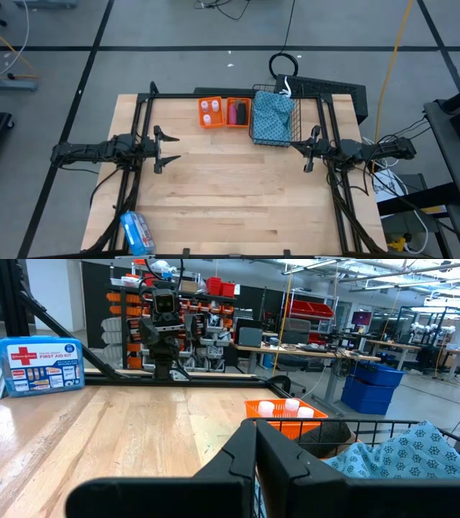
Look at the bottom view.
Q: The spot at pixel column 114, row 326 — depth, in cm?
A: 259.8
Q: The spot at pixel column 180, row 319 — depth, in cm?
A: 56.8
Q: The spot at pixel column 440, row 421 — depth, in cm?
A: 284.2
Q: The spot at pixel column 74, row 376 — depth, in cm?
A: 57.8
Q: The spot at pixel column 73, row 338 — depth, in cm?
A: 58.3
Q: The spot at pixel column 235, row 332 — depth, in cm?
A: 230.1
